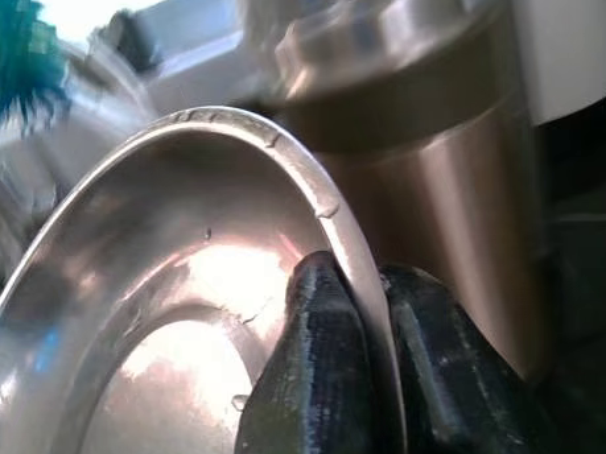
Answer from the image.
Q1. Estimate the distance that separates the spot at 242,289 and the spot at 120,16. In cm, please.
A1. About 42.6 cm apart.

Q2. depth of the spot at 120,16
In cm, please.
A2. The camera is 49.1 cm from the spot at 120,16.

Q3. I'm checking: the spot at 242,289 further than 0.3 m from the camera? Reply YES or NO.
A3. NO.

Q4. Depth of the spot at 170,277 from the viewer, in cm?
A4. About 18.3 cm.

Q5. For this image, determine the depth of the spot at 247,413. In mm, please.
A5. The camera is 63 mm from the spot at 247,413.

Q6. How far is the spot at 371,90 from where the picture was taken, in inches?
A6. Maybe 6.5 in.

